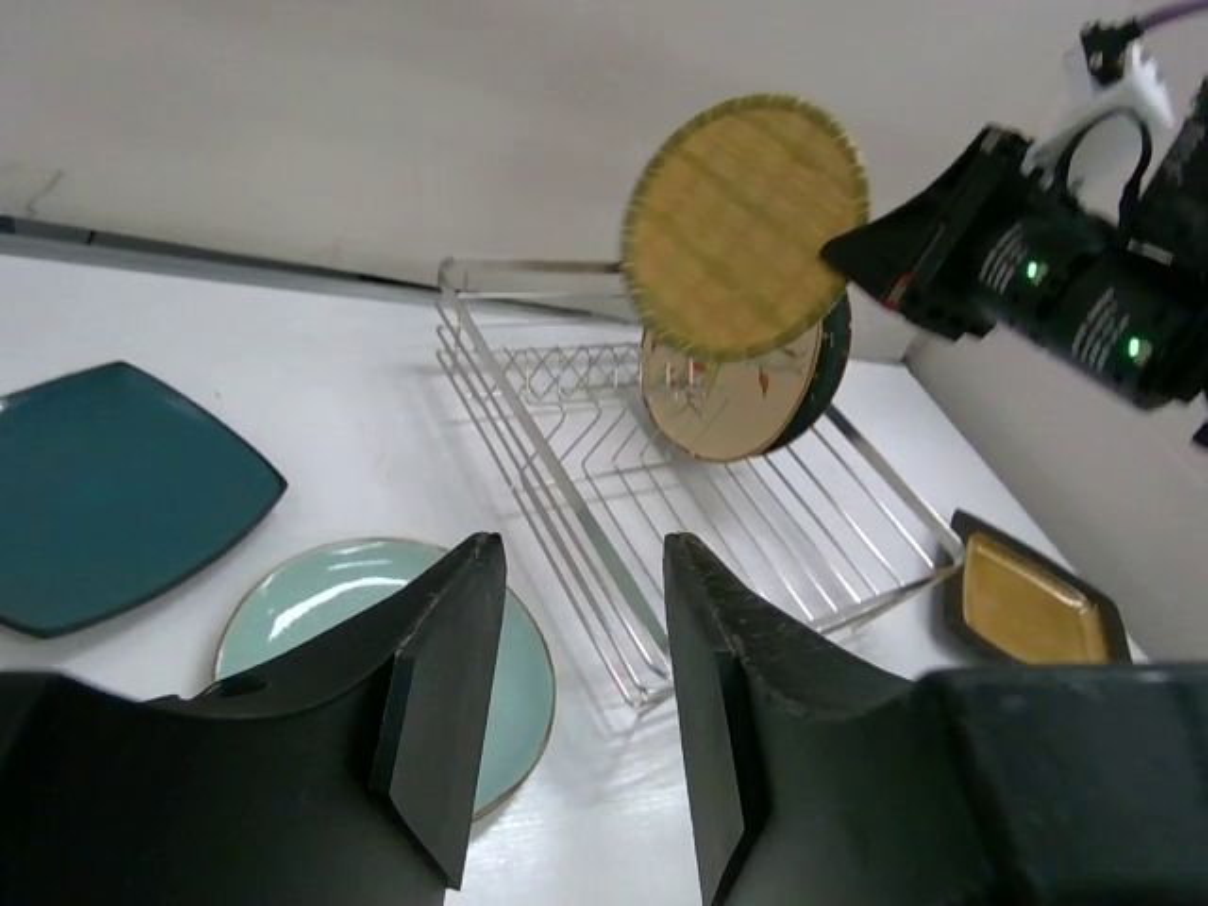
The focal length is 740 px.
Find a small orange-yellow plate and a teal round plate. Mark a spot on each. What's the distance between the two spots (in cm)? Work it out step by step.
Small orange-yellow plate: pixel (742, 223), depth ≈ 47.9 cm
Teal round plate: pixel (833, 359), depth ≈ 60.0 cm
Gap across the image ≈ 11.9 cm
Depth gap = 60.0 − 47.9 = 12.1 cm
Distance = √(gap across the image² + depth gap²) = √(11.9² + 12.1²) = 17.0 cm
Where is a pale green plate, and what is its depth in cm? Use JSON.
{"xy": [340, 586], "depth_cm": 48.1}
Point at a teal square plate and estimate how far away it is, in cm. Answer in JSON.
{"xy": [104, 495], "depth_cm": 45.3}
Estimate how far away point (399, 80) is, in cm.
62.6
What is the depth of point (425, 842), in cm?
8.7
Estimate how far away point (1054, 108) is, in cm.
85.6
